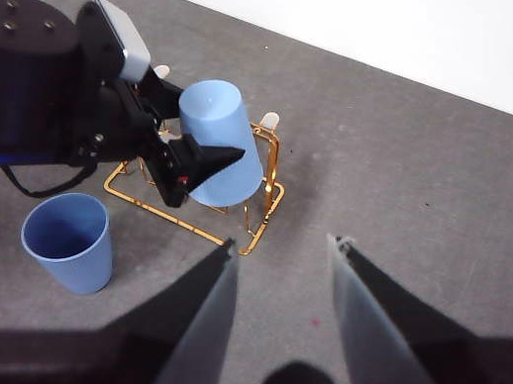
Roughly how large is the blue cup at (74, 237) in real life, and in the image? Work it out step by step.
Physical span ≈ 10.8 cm
Opposite edges: (40, 205), (111, 271)
Span in pixels = √((111 - 40)² + (271 - 205)²) = 97 px
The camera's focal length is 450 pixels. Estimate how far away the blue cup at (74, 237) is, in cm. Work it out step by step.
Distance = focal length · physical span / span in pixels = 450 · 10.8 / 97 = 50.1 cm
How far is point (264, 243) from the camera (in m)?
0.600
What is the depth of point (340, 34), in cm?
86.8
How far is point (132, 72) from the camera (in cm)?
31.6
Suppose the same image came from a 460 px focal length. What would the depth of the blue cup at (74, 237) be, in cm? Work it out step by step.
Distance = focal length · physical span / span in pixels = 460 · 10.8 / 97 = 51.2 cm
